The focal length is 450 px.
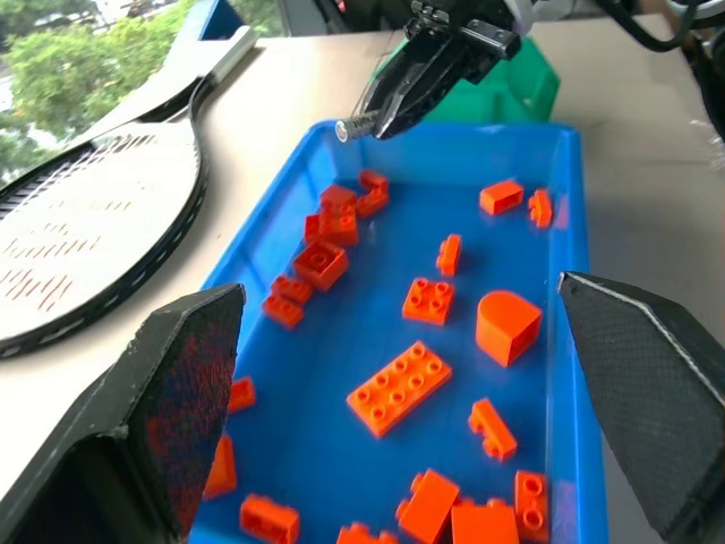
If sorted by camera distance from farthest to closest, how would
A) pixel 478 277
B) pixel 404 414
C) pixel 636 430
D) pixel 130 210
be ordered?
pixel 130 210, pixel 478 277, pixel 404 414, pixel 636 430

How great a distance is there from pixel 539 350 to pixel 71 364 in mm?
331

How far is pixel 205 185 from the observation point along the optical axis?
1.487ft

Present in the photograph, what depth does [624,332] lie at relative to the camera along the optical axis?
0.07 m

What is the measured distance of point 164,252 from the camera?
387 mm

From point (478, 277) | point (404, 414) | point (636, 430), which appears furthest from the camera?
point (478, 277)

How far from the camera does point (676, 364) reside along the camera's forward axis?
63mm

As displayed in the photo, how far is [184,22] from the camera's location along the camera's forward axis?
3.184ft

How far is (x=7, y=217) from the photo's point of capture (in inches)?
17.96

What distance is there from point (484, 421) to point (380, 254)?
15.4cm

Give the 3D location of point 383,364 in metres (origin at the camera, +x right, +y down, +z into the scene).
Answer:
(0.012, 0.056, 0.283)

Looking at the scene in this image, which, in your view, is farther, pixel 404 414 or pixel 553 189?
pixel 553 189

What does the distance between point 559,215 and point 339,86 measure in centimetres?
37.2

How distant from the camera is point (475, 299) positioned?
0.30 m

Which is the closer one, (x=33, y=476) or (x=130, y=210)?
(x=33, y=476)

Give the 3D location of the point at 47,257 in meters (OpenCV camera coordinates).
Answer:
(-0.295, -0.017, 0.409)

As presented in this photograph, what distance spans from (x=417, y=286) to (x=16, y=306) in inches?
13.13

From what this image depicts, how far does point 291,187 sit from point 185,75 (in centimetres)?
40.2

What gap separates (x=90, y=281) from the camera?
1.232 ft

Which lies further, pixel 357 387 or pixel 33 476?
pixel 357 387

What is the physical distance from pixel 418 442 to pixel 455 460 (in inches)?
0.87

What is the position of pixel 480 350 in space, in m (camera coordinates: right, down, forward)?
(0.072, 0.047, 0.278)

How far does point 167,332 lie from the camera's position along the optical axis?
0.07 meters
